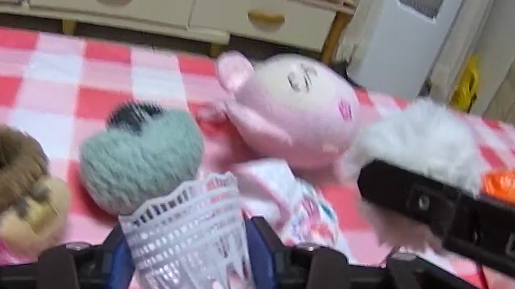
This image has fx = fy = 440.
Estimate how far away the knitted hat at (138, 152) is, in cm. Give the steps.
Physical size ≈ 8.4 cm
Endpoints: (83, 183), (194, 122)
Size in the image = √((194 − 83)² + (183 − 122)²) = 127 px
Depth = focal length × physical size / size in the image = 440 × 8.4 / 127 = 29.1 cm
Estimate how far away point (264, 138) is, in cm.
32.0
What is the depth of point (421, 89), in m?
1.558
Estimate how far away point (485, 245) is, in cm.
11.1
